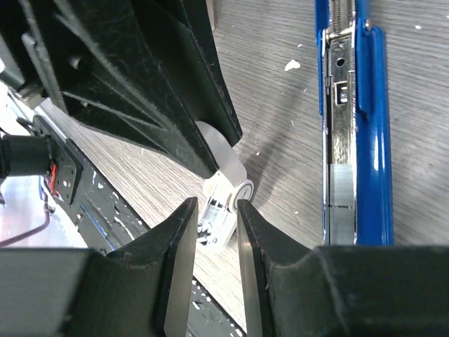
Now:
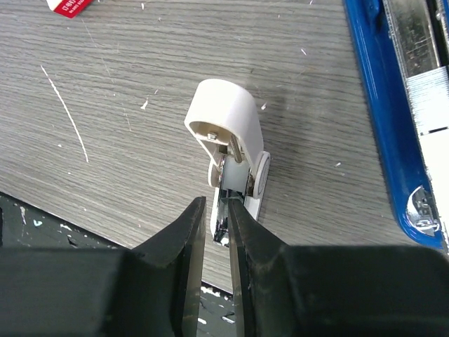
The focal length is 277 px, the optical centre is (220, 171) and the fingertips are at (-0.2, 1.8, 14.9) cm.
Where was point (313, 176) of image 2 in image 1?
[278, 215]
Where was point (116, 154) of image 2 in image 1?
[160, 155]
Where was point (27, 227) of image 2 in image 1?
[93, 187]
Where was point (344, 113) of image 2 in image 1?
[309, 176]
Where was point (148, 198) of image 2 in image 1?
[170, 193]
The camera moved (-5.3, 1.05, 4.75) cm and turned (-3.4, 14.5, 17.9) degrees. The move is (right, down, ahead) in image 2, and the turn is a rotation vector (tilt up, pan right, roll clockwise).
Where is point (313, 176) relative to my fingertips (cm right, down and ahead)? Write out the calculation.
In image 1: (278, 215)
Lens distortion: small
Without the rotation = (278, 215) rotated by (3.4, -14.5, -17.9) degrees = (216, 189)
Disparity in x = 216 - 313 = -97 px
Pixels from centre = 216 - 220 = -4 px
Depth = (focal length × move right - pixels from centre × move ahead) / disparity = (277 × (-5.3) - (-4) × 4.75) / (-97) = (-1468.1 - (-19)) / (-97) = -1449.1 / (-97) = 14.9 cm
Right of the camera = (x - centre x) × depth / focal length = (313 - 220) × 14.9 / 277 = 5.0 cm
Down from the camera = (y - centre y) × depth / focal length = (176 - 171) × 14.9 / 277 = 0.3 cm
Offset = (right, down, depth) - fingertips = (5.0, 0.3, 14.9) - (-0.2, 1.8, 14.9) = (5.2, -1.5, 0.0) cm
Would closing now pinch that exact spot? no
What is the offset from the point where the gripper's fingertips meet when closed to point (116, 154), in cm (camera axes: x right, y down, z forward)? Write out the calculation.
In image 1: (160, 155)
Lens distortion: small
Without the rotation = (160, 155) rotated by (3.4, -14.5, -17.9) degrees = (76, 169)
Disparity in x = 76 - 116 = -40 px
Pixels from centre = 76 - 220 = -144 px
Depth = (focal length × move right - pixels from centre × move ahead) / disparity = (277 × (-5.3) - (-144) × 4.75) / (-40) = (-1468.1 - (-684)) / (-40) = -784.1 / (-40) = 19.6 cm
Right of the camera = (x - centre x) × depth / focal length = (116 - 220) × 19.6 / 277 = -7.4 cm
Down from the camera = (y - centre y) × depth / focal length = (154 - 171) × 19.6 / 277 = -1.2 cm
Offset = (right, down, depth) - fingertips = (-7.4, -1.2, 19.6) - (-0.2, 1.8, 14.9) = (-7.2, -3.0, 4.7) cm
Would closing now pinch that exact spot? no
